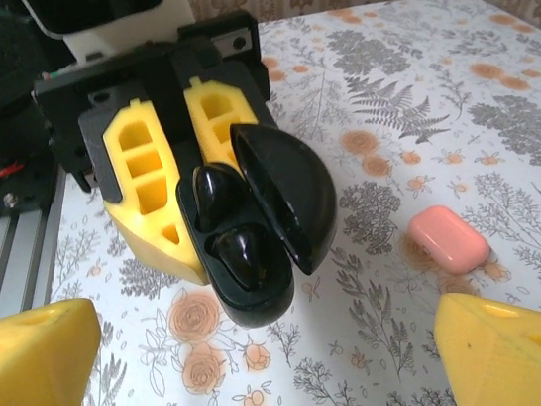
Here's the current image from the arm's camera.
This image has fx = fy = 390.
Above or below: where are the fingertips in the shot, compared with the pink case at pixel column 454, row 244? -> Below
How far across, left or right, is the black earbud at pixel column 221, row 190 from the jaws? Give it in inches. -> 0.5in to the left
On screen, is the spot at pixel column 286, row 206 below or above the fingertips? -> Above
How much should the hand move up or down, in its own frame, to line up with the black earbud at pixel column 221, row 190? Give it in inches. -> 0.9in up
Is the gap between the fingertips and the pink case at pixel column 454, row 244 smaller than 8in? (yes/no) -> No
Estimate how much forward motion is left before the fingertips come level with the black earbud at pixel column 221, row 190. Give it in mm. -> 22mm
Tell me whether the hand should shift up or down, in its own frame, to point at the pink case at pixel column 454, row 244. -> Down
